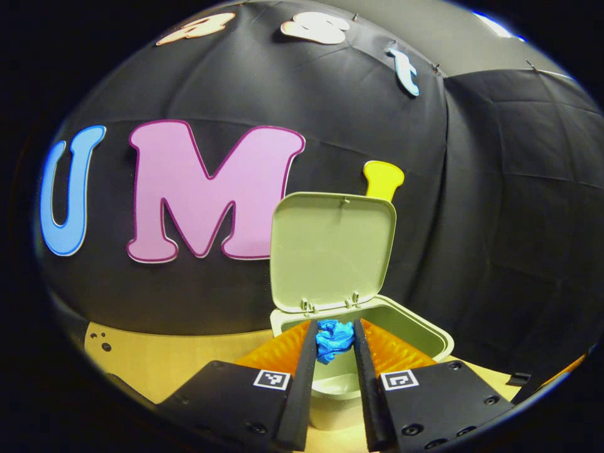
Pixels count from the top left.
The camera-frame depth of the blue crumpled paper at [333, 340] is 0.11 meters.
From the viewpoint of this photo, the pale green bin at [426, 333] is 0.21 meters away.
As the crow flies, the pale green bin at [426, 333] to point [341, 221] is 0.23 meters.
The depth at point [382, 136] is 0.48 meters.
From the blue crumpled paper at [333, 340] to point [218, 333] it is 0.45 meters.
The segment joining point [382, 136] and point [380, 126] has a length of 0.04 meters.
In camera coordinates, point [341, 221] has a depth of 0.28 meters.
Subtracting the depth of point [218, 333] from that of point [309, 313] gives -0.14 meters.
